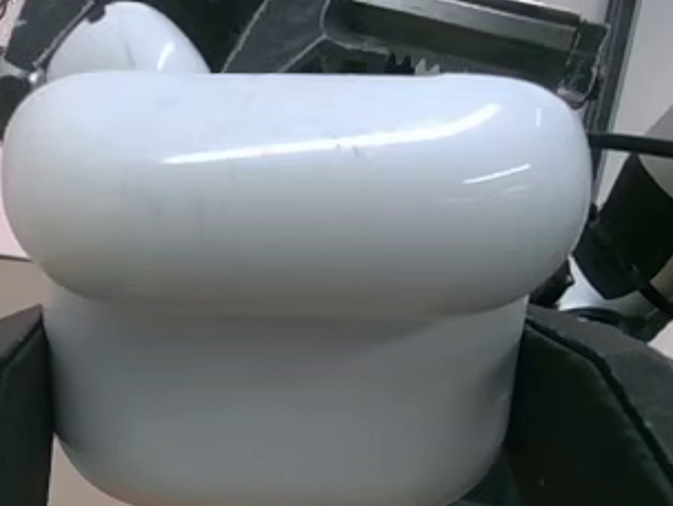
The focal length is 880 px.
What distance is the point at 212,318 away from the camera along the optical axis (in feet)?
0.276

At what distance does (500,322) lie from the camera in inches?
3.48

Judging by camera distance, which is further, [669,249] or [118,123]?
[669,249]

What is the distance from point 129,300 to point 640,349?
48mm

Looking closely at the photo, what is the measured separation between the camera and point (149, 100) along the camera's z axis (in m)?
0.077

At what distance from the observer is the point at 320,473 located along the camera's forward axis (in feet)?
0.300

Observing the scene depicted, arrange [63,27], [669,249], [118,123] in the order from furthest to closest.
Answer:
[669,249], [63,27], [118,123]

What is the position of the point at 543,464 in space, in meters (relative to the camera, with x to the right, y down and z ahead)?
(0.020, 0.021, 0.091)

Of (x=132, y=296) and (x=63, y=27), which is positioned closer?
(x=132, y=296)

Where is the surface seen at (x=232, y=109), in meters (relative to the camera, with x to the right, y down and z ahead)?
(-0.009, -0.013, 0.077)

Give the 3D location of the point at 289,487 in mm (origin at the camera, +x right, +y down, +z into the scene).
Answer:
(-5, 25, 92)

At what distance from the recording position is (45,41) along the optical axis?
4.93 inches

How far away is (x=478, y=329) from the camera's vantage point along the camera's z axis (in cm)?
8.7

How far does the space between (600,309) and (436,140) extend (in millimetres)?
302

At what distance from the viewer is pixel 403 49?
0.130 metres

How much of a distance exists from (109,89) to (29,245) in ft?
0.052

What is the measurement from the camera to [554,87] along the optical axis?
0.407ft

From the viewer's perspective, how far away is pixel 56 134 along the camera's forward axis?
0.074 metres

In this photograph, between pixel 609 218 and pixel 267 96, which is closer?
pixel 267 96

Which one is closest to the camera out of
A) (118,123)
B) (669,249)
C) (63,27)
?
(118,123)
